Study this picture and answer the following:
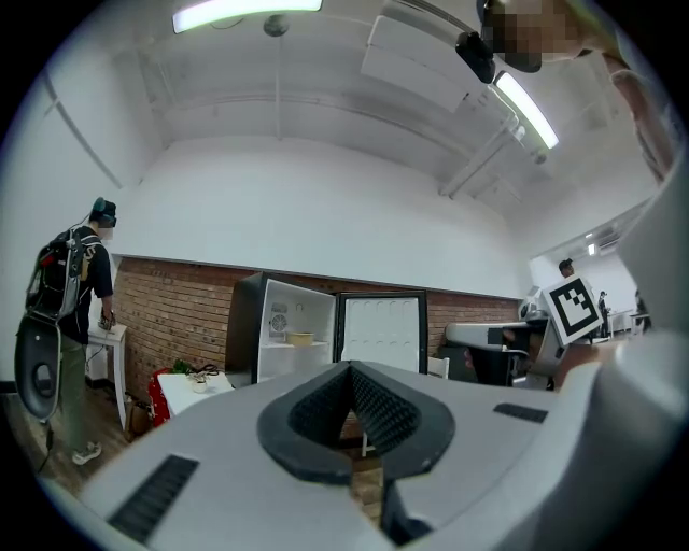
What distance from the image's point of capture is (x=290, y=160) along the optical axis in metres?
1.454

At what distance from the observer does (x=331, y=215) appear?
1.398 m

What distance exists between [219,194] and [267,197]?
48.8cm

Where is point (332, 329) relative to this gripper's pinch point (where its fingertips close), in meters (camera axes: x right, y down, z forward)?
(-0.076, 0.211, 0.670)

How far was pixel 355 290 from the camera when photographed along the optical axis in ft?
4.509

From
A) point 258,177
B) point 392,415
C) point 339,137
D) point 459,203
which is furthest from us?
point 459,203

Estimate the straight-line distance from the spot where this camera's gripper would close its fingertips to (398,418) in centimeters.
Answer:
5.7

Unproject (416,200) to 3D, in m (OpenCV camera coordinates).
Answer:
(0.831, -0.901, 1.734)

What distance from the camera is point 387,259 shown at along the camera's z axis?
1.427m

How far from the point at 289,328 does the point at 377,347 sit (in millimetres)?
458

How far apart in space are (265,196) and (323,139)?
1090 mm

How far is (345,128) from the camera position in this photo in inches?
58.23

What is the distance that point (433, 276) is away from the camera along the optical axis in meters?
1.521

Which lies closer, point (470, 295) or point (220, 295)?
point (220, 295)

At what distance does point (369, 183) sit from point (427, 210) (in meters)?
0.765

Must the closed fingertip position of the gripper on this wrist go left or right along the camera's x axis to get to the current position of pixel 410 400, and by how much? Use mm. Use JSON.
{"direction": "right", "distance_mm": 18}

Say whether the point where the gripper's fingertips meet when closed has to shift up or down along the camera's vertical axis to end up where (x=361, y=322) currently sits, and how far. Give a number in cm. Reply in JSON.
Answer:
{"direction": "down", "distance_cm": 16.1}

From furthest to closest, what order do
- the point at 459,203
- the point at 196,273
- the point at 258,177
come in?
1. the point at 459,203
2. the point at 258,177
3. the point at 196,273

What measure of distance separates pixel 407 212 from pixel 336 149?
1.148m

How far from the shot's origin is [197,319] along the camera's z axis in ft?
3.328

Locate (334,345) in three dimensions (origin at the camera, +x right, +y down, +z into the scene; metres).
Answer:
(-0.056, 0.337, 0.750)

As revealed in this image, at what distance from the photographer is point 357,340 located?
0.722 metres

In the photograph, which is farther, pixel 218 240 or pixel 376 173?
pixel 376 173

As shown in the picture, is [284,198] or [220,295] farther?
[284,198]

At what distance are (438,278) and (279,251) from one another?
1521mm

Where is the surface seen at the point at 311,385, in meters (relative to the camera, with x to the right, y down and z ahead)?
(-0.018, 0.057, 0.074)

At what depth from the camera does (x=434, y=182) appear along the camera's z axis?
194.5 centimetres
